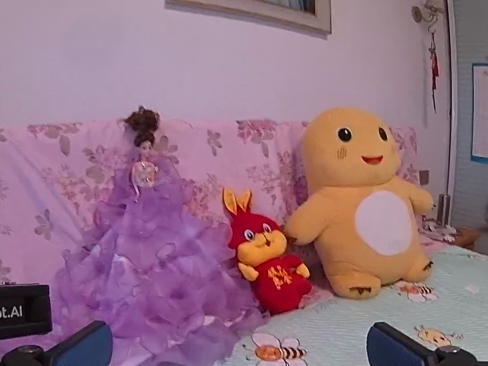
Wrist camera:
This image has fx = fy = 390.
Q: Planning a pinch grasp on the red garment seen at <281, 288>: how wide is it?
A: 13.9 centimeters
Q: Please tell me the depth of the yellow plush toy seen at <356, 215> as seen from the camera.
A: 113.5 centimeters
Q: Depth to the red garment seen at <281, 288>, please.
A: 102.2 centimeters
